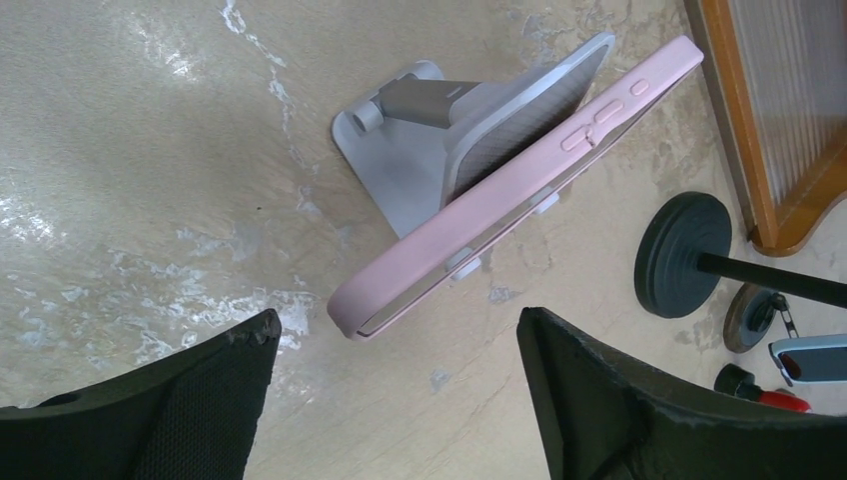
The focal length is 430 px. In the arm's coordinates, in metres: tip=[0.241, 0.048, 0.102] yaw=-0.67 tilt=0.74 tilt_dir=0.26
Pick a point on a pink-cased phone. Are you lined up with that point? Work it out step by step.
Pink-cased phone: at (520, 191)
Going straight down, the gripper lands at: (330, 252)
Offset right in the image ≈ 0.020 m
Offset up in the image ≈ 0.045 m
Image right, in the arm's axes = (cos(yaw), sin(yaw)) = (cos(-0.67), sin(-0.67)) = (0.784, -0.621)
Image up, in the arm's axes = (-sin(yaw), cos(yaw)) = (0.621, 0.784)
Move = offset right × image right + offset up × image up = 0.020 × (0.784, -0.621) + 0.045 × (0.621, 0.784) = (0.044, 0.023) m
Goal = tip + move = (0.241, 0.048) + (0.044, 0.023) = (0.285, 0.071) m
Distance to move = √(0.044² + 0.023²) = 0.050 m
Lined up (within 0.02 m)? 0.050 ≥ 0.02, so no
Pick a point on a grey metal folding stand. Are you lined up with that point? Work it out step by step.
Grey metal folding stand: at (390, 170)
Going straight down, the gripper lands at: (330, 252)
Offset right in the image ≈ 0.030 m
Offset up in the image ≈ 0.041 m
Image right, in the arm's axes = (cos(yaw), sin(yaw)) = (cos(-0.67), sin(-0.67)) = (0.784, -0.621)
Image up, in the arm's axes = (-sin(yaw), cos(yaw)) = (0.621, 0.784)
Move = offset right × image right + offset up × image up = 0.030 × (0.784, -0.621) + 0.041 × (0.621, 0.784) = (0.049, 0.014) m
Goal = tip + move = (0.241, 0.048) + (0.049, 0.014) = (0.290, 0.062) m
Distance to move = √(0.049² + 0.014²) = 0.051 m
Lined up (within 0.02 m)? 0.051 ≥ 0.02, so no
